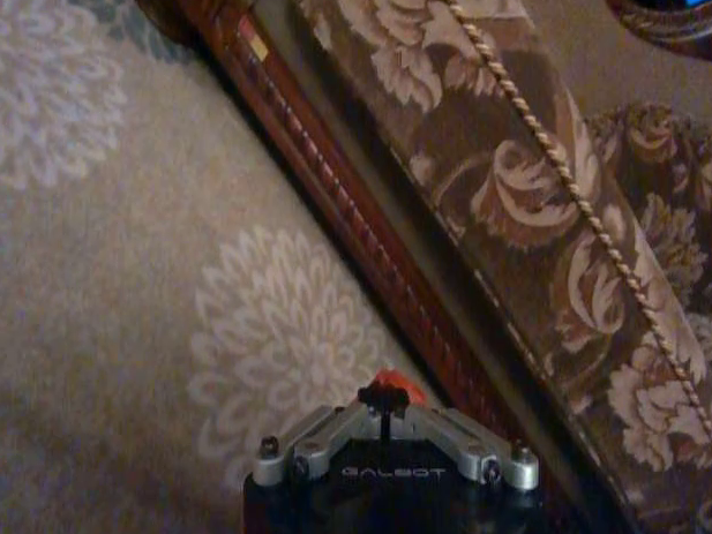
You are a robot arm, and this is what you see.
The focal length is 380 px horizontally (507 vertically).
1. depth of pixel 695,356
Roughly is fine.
59 cm
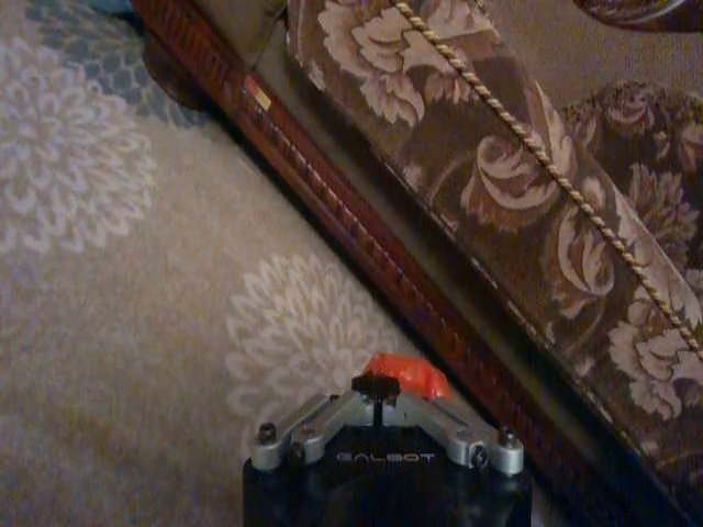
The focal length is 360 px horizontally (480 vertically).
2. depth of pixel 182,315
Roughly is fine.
53 cm
